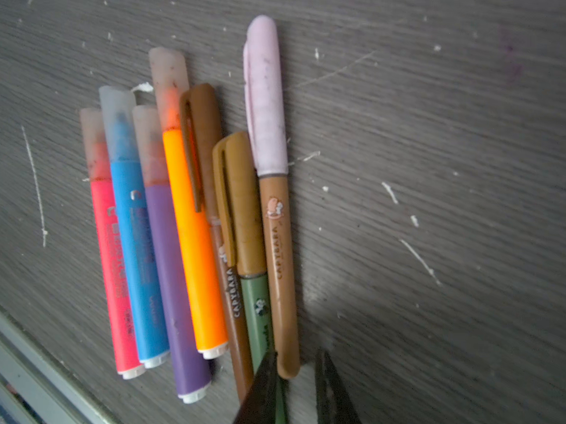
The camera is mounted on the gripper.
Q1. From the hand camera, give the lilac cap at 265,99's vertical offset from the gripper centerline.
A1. Up: 84 millimetres.

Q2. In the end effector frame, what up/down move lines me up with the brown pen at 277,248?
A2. Up: 33 millimetres.

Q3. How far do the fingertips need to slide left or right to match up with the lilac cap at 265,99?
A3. Left: 12 millimetres.

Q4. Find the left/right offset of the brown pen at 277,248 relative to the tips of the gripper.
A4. Left: 8 millimetres.

